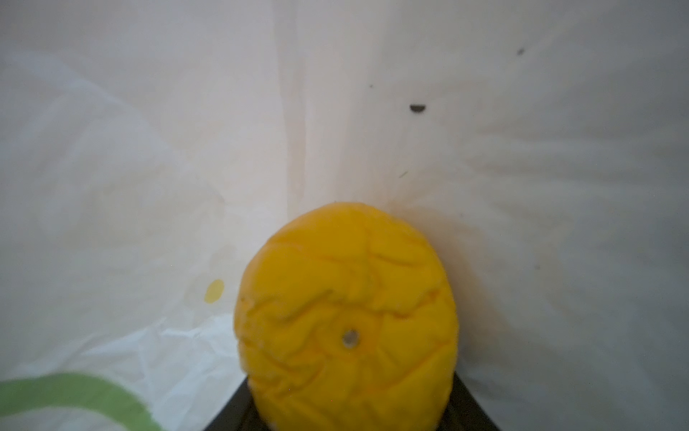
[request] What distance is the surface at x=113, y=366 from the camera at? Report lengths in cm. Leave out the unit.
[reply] 16.0
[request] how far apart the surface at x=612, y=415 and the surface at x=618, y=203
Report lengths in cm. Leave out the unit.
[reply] 4.8
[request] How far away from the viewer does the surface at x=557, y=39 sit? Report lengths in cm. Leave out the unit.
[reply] 5.1
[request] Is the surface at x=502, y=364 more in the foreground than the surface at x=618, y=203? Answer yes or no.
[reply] No
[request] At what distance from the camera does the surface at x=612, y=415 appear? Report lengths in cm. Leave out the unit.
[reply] 5.7
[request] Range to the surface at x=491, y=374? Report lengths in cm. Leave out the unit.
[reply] 8.0
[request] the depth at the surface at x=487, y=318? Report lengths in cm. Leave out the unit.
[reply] 7.6
